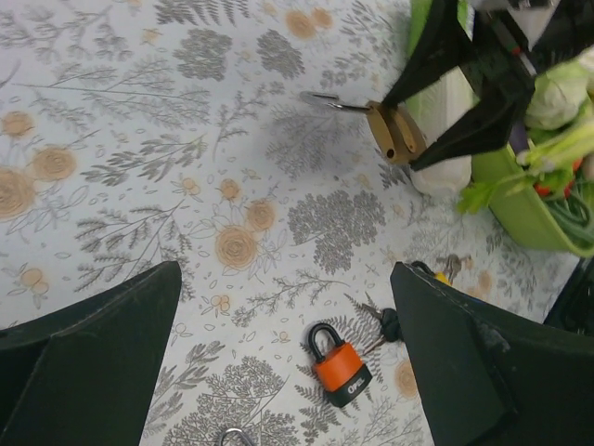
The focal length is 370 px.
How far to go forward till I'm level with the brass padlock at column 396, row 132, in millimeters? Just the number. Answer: 199
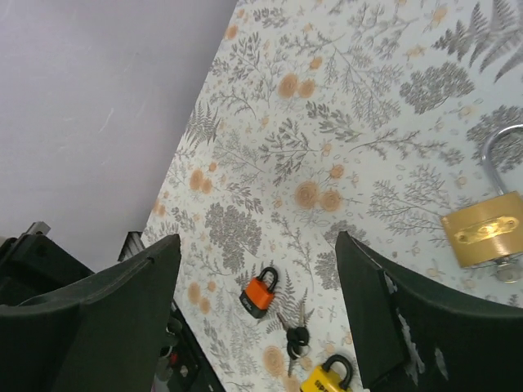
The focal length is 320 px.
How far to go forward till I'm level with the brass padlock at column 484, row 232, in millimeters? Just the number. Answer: 80
